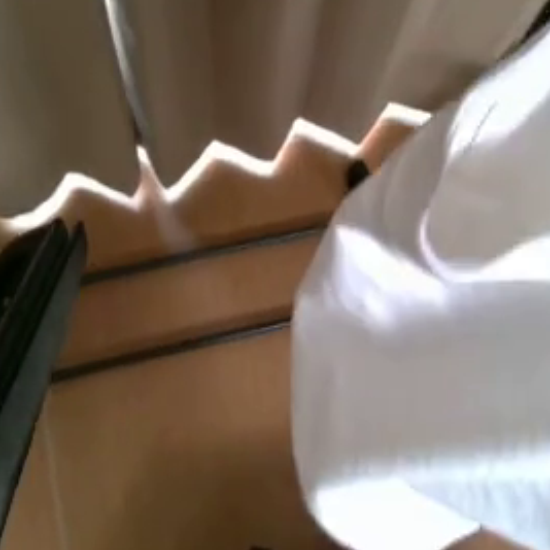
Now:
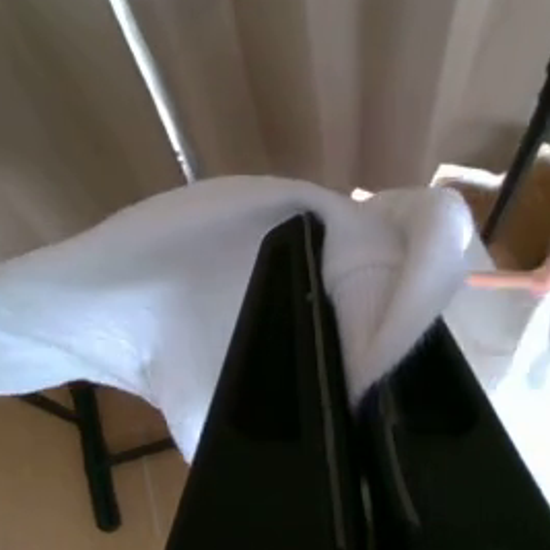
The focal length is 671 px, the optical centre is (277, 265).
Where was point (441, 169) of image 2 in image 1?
[388, 109]
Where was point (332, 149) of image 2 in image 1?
[286, 62]
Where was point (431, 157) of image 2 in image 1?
[382, 94]
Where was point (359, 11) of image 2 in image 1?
out of view
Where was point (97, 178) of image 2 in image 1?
[16, 56]
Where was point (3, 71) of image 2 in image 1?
out of view
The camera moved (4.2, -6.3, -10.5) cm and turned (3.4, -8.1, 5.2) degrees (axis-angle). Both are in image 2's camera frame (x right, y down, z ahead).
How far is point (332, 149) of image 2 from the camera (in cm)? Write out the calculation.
In image 1: (286, 62)
Lens distortion: small
With the camera's turn undone = (286, 62) rotated by (-3.4, 8.1, -5.2) degrees = (364, 99)
Disparity in y = 99 − 149 = -50 px
Pixels from centre = 99 − 265 = -166 px
Depth = (focal length × move down − pixels from centre × move ahead) / disparity = (671 × (-6.3) − (-166) × (-10.5)) / (-50) = (-4227.3 − 1743) / (-50) = -5970.3 / (-50) = 119.4 cm
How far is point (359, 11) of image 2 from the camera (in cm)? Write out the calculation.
In image 1: out of view, so can't triangulate
Depth by eye ≈ 94.5 cm
